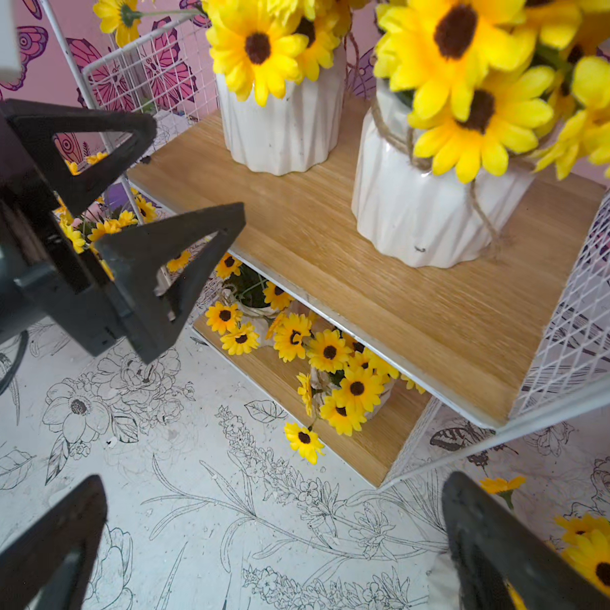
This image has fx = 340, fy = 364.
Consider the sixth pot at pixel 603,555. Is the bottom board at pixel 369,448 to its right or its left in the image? left
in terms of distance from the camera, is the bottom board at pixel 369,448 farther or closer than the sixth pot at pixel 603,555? farther
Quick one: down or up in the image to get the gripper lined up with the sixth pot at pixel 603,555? down
